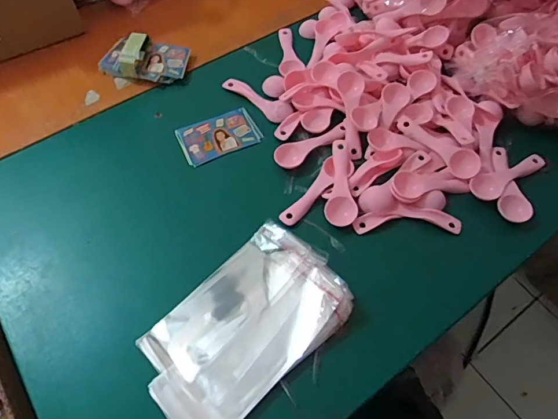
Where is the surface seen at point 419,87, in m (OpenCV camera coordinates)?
(0.184, -0.160, 0.566)

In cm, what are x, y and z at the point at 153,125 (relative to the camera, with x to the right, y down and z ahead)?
(-16.4, -11.0, 58.0)

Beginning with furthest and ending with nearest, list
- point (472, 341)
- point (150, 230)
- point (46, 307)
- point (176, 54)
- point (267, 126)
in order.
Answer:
point (472, 341) → point (176, 54) → point (267, 126) → point (150, 230) → point (46, 307)

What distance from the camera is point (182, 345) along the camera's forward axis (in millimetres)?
417

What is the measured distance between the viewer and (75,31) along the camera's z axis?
66.2cm

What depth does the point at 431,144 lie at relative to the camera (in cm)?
52.4

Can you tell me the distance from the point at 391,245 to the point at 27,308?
385 millimetres

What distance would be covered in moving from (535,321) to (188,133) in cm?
106.8

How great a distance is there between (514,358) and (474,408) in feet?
0.542

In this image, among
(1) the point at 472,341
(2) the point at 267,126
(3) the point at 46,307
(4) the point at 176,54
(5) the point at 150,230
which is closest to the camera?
(3) the point at 46,307

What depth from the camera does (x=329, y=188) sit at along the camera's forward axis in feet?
1.653

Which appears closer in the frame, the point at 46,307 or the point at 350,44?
the point at 46,307

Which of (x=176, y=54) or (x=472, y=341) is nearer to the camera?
(x=176, y=54)

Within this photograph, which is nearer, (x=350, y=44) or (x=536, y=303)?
(x=350, y=44)

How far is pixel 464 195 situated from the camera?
0.490 meters

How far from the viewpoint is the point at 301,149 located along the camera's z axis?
21.31 inches

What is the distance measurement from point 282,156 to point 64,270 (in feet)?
0.894

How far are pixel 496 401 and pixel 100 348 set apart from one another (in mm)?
1020

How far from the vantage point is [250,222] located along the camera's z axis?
498mm

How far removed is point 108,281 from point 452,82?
488 mm

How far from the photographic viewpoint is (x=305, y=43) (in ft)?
2.126

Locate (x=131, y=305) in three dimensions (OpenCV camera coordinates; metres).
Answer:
(-0.152, 0.099, 0.465)

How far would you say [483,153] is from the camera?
1.736ft
